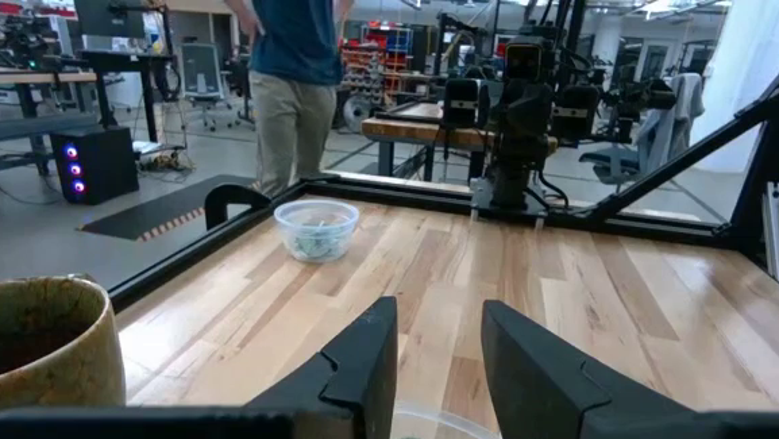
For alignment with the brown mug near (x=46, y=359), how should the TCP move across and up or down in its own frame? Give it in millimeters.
left: 167, down: 56
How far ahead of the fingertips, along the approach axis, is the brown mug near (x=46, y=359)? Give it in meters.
0.063
